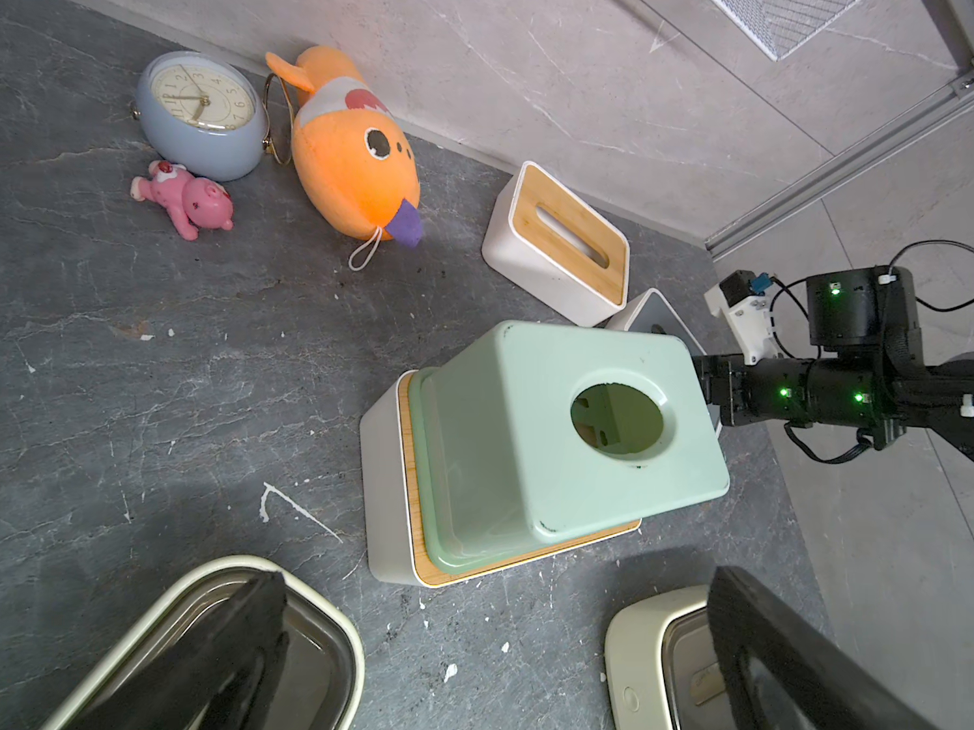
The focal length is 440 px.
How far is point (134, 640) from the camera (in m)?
0.202
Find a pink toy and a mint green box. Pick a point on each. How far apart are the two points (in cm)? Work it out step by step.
Pink toy: pixel (195, 200), depth ~ 32.8 cm
Mint green box: pixel (565, 439), depth ~ 22.4 cm
Gap across the image ~ 30.1 cm
Depth gap = 32.8 - 22.4 = 10.4 cm
Total distance = sqrt(gap across the image**2 + depth gap**2) = sqrt(30.1**2 + 10.4**2) = 31.8 cm
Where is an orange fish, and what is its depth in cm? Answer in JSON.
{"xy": [348, 140], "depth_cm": 34.1}
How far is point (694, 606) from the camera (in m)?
0.405
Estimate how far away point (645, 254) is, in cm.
72.2
